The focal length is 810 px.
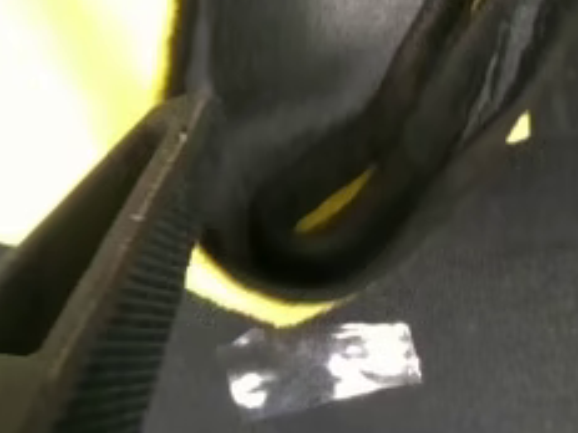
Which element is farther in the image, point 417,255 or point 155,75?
point 417,255

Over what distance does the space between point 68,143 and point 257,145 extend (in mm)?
42

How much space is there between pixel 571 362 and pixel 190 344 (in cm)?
11.1

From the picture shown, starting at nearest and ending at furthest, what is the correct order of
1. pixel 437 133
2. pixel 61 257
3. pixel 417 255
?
pixel 61 257 → pixel 437 133 → pixel 417 255

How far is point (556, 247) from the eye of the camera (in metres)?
0.21

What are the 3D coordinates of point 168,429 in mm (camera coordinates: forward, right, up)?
(254, -36, -65)

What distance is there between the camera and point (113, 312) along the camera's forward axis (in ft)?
0.32

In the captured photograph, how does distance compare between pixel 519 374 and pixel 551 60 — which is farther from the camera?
pixel 519 374

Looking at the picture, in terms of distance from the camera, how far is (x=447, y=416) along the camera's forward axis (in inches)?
9.52

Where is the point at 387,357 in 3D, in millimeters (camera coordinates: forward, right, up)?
(233, 29, -41)

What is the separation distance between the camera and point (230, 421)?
9.84 inches

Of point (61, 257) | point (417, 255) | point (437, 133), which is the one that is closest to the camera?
point (61, 257)

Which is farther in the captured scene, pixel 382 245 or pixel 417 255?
pixel 417 255

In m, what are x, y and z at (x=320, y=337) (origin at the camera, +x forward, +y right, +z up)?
(0.232, 0.010, -0.035)

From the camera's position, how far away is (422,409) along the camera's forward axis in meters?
0.24

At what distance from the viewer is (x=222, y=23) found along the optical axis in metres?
0.18

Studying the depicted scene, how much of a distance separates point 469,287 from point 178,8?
10.6 centimetres

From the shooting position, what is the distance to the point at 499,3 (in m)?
0.17

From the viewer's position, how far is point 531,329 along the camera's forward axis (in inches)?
8.81

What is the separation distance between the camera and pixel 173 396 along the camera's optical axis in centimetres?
24.8

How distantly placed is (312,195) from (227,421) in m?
0.09

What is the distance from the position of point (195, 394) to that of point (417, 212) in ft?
0.33

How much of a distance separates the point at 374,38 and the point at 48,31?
0.07 m
